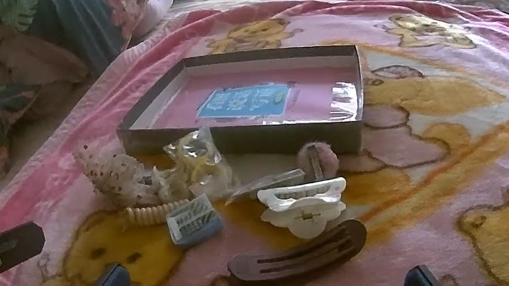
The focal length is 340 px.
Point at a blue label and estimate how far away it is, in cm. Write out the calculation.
Position in the image: (259, 100)
Edges: (202, 104), (287, 98)
Apparent span = √((287 - 202)² + (104 - 98)²) = 85 px
Physical span ≈ 12.3 cm
Distance from the camera = focal length × physical span / apparent span = 340 × 12.3 / 85 = 49.2 cm
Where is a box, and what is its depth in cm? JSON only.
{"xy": [287, 97], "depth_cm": 45.0}
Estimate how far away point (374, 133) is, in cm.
37.8
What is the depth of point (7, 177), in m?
0.474
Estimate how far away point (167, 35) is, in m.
0.733
